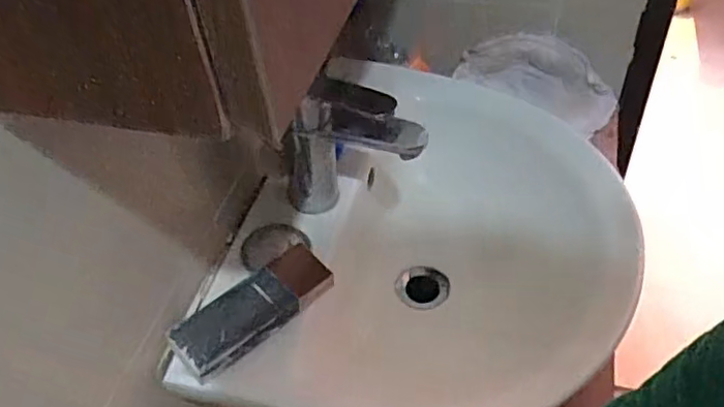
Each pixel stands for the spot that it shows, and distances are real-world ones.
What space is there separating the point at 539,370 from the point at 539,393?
0.03 meters

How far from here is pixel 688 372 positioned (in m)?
0.40

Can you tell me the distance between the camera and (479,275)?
0.77 metres

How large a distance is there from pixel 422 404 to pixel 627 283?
0.749 feet

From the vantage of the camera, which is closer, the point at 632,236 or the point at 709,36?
the point at 632,236

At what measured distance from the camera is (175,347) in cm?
53.7

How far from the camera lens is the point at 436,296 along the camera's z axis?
0.75m

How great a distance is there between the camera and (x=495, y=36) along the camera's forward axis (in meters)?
0.86

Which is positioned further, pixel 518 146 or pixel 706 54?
pixel 706 54

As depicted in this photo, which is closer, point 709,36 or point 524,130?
point 524,130

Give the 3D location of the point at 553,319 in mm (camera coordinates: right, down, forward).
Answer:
(196, 119, 658)

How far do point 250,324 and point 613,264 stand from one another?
368 mm

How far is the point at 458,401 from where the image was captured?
0.57 meters

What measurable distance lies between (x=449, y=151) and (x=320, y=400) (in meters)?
0.41

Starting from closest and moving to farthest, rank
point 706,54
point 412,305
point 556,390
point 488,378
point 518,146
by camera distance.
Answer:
point 556,390
point 488,378
point 412,305
point 518,146
point 706,54

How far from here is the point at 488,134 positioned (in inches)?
32.35

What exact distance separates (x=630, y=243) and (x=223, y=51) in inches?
20.11

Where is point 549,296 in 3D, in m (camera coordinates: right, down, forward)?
(0.204, 0.102, 0.697)

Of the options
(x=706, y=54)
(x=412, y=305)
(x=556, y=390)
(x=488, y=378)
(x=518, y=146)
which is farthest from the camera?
(x=706, y=54)

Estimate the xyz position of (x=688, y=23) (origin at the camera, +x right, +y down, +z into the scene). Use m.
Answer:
(1.207, -0.668, 2.379)

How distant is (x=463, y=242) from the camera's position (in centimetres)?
82.1

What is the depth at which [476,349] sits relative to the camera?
65.6 cm

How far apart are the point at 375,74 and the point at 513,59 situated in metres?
0.19
